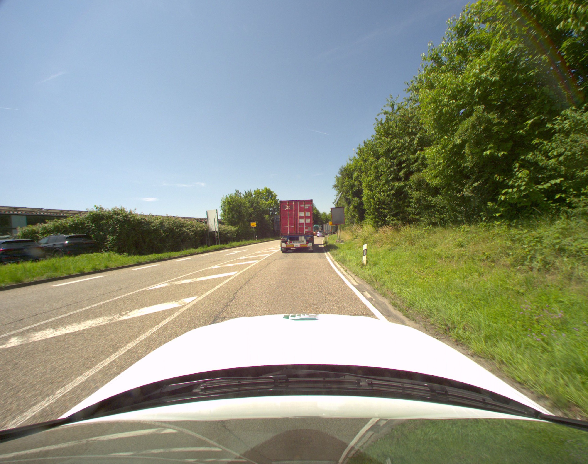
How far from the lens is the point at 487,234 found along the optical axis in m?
6.78

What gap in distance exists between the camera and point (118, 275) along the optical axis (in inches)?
337

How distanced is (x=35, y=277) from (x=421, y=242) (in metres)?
14.1

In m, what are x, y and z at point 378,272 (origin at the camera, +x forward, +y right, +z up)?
(6.80, 2.49, -1.28)

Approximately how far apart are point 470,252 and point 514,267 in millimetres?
1459

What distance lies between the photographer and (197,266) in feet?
34.0

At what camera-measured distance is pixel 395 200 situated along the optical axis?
14068 millimetres

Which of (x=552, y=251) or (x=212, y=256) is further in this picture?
(x=212, y=256)

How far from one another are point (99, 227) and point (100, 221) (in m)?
0.51

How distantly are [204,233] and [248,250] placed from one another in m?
6.82

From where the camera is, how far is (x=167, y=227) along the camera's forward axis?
17.7m

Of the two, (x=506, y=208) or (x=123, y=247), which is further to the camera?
(x=123, y=247)

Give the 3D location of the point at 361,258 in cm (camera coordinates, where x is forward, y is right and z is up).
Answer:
(896, 257, -112)

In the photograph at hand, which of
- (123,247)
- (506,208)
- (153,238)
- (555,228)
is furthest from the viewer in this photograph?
(153,238)

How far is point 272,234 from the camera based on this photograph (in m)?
52.4

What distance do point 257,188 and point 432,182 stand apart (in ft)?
174

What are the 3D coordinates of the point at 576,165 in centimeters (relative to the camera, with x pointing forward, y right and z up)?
(485, 613, 142)

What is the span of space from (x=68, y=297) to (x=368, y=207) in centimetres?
1599

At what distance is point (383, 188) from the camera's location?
43.1 ft

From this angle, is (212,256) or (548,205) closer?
(548,205)

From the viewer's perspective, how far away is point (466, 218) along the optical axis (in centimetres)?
817

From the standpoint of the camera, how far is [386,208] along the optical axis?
14.5 meters

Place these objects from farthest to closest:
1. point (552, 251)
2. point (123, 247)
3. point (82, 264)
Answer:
1. point (123, 247)
2. point (82, 264)
3. point (552, 251)
